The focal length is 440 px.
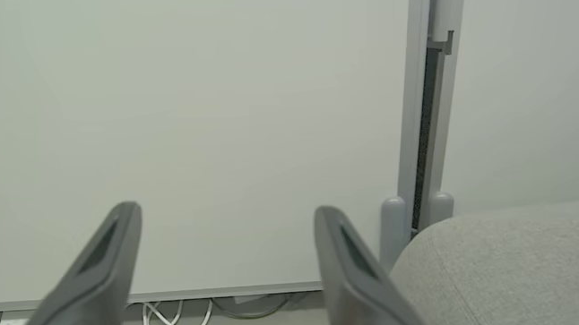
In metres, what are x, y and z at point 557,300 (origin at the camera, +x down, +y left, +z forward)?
(0.100, -0.193, 0.332)

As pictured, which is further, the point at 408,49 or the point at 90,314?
the point at 408,49

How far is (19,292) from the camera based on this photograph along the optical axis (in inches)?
29.16

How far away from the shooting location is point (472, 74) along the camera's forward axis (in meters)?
0.693

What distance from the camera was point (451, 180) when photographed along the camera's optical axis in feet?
2.482

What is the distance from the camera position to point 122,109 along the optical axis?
650 mm

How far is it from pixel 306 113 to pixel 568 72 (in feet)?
1.274

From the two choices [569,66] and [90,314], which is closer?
[90,314]

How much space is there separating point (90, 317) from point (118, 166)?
655 mm

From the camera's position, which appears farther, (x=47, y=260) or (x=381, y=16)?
(x=47, y=260)

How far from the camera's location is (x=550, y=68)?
69.8cm

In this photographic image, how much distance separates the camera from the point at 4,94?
0.620 meters

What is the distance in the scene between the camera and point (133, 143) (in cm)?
66.9

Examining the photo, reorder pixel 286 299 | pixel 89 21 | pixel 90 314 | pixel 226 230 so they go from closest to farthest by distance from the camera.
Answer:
pixel 90 314 < pixel 89 21 < pixel 226 230 < pixel 286 299

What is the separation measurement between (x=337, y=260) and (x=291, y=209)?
654mm

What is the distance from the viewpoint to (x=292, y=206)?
73.9 centimetres

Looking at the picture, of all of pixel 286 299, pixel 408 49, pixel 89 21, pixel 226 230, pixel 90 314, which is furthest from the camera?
pixel 286 299

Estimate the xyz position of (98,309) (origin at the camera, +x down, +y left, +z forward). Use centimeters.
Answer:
(2.7, 3.5, 7.4)

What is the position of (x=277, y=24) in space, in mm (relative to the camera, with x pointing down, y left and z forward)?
(-194, 20, 635)

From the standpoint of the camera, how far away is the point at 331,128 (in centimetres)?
69.8

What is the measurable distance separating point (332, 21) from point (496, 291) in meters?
0.425

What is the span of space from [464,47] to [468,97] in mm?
76

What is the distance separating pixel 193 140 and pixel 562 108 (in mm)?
567
